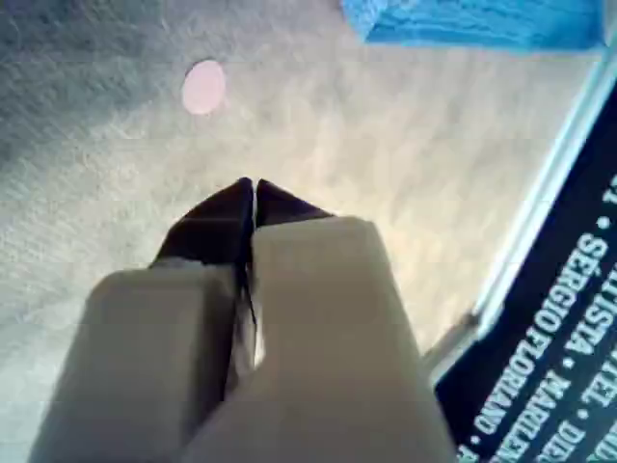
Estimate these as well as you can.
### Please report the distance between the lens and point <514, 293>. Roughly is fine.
Roughly 0.61 metres from the viewpoint.

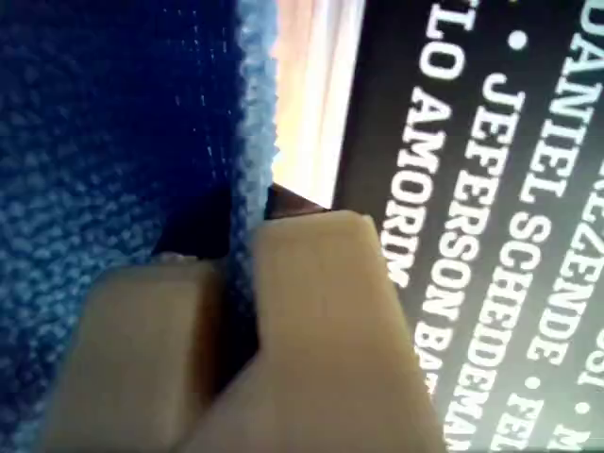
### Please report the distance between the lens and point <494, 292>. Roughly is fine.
Roughly 0.36 metres from the viewpoint.

